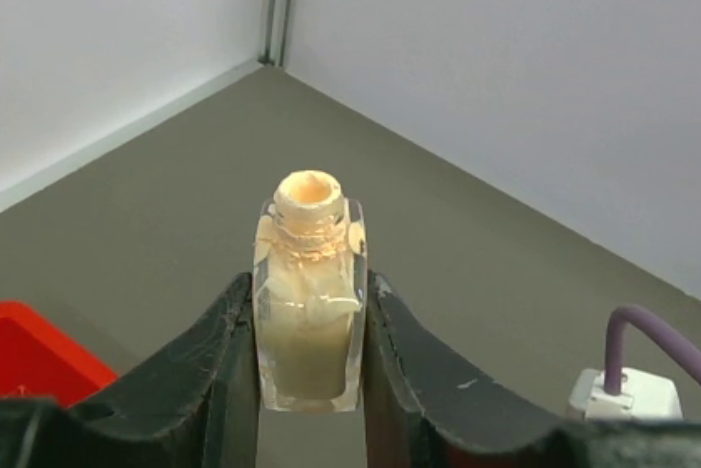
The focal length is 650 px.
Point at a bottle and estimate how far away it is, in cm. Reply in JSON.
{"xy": [311, 229], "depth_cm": 11.4}
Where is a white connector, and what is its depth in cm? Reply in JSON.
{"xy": [650, 395], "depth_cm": 30.3}
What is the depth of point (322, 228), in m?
0.12
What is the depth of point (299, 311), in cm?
11.3
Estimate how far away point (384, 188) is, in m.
0.68
